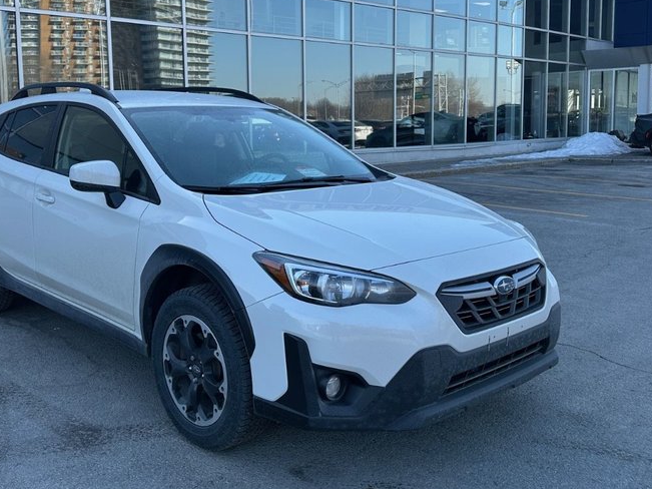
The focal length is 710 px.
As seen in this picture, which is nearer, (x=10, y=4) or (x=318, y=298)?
(x=318, y=298)

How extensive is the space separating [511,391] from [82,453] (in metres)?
2.35

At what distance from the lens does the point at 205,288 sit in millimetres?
3317

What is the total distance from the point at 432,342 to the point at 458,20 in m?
20.2

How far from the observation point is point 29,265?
15.0 feet

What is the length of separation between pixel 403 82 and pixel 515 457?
17.5m

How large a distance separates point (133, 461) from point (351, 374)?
3.77 feet

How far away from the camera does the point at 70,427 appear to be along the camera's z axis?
3642 millimetres

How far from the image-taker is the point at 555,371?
4499mm

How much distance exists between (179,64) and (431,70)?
8837 mm

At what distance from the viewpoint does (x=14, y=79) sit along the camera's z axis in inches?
493

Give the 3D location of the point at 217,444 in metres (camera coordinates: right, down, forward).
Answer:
(-0.50, 0.92, 3.33)

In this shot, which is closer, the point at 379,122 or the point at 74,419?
the point at 74,419

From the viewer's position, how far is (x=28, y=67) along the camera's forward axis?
12641mm

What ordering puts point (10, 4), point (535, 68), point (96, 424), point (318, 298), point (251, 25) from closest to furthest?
1. point (318, 298)
2. point (96, 424)
3. point (10, 4)
4. point (251, 25)
5. point (535, 68)

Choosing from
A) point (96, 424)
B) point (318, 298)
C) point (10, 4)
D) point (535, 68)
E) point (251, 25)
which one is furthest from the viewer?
point (535, 68)

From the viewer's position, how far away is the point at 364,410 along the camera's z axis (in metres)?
2.99

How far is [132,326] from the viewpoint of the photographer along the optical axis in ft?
12.4

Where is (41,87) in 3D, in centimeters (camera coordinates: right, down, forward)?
(-221, -121, 533)

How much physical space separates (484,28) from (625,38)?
34.0 ft

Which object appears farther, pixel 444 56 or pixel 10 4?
pixel 444 56

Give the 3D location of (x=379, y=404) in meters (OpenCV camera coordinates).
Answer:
(0.21, 0.65, 2.99)

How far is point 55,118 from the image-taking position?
4616mm
